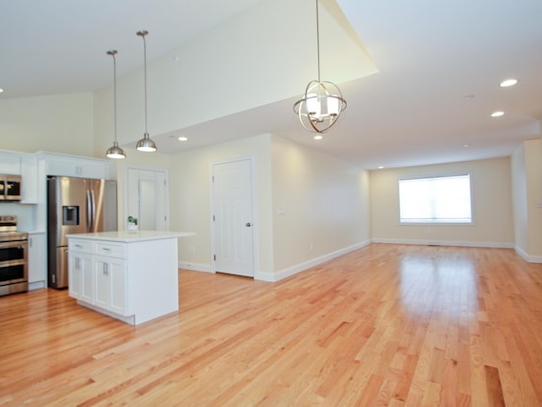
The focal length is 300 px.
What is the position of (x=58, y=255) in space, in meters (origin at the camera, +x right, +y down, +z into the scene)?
(-3.19, 0.79, 4.47)

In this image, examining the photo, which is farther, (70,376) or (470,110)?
(470,110)

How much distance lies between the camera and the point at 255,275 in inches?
191

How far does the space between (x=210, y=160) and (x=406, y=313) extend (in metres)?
3.94

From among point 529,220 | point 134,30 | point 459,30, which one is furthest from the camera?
point 529,220

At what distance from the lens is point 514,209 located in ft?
23.7

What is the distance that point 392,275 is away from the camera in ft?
16.0

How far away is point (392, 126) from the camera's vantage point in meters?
4.53

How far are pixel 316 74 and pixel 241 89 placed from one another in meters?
1.00

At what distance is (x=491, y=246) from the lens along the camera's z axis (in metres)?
7.73

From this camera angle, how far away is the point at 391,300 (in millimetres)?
3607

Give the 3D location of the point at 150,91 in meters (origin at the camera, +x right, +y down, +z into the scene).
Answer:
(-1.93, -1.79, 4.80)

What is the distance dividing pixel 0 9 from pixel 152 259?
262 centimetres

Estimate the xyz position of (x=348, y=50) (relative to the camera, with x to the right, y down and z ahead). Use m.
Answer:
(0.75, -1.48, 2.90)

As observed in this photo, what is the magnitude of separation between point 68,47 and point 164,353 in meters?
3.67

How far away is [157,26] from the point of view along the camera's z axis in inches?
144

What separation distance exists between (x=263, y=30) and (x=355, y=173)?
17.8ft

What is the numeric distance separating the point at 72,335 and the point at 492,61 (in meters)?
4.50

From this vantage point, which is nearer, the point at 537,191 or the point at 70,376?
the point at 70,376

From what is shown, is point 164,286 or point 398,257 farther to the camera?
point 398,257

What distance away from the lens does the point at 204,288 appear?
4.35m

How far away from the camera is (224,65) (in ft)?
12.7

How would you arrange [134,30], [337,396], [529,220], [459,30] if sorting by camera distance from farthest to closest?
[529,220] > [134,30] > [459,30] > [337,396]
